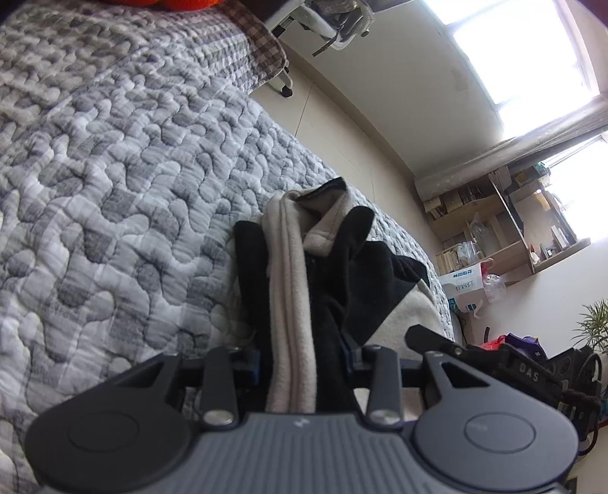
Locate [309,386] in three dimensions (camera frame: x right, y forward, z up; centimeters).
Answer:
(0.3, 9.9, -4.4)

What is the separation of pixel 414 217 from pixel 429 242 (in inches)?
10.19

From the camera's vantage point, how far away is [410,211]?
6.733ft

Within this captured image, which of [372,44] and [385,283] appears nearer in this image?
[385,283]

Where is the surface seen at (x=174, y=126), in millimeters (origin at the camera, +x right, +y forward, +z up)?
(-93, 177, 104)

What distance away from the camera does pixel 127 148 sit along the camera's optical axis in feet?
0.47

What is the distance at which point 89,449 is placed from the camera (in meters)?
0.04

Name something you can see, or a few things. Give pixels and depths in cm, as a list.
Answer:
- grey quilted bedspread [113,189]: 13.0 cm

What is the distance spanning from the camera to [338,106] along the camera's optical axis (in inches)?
75.58

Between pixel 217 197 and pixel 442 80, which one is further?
pixel 442 80

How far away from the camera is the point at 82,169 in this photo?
11.8cm

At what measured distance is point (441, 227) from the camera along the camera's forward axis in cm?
228.9

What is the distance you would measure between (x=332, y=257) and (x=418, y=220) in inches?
87.03

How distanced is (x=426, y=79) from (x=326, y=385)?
234.3 centimetres

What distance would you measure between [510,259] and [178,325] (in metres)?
2.20

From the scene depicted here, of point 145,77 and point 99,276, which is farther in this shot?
point 145,77

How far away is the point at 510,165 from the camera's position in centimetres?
191.8

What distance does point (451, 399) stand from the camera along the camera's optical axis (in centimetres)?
6.6
